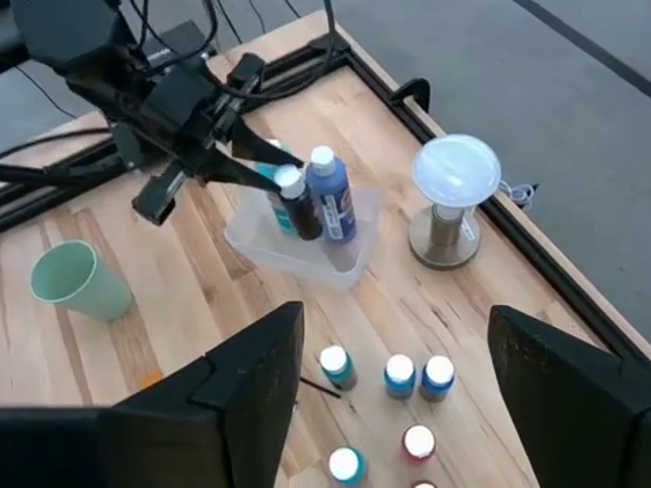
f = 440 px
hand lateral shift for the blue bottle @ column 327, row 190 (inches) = left 2
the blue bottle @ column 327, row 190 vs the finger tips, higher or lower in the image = higher
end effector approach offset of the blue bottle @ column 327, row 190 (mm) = 413
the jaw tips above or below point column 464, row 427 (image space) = above
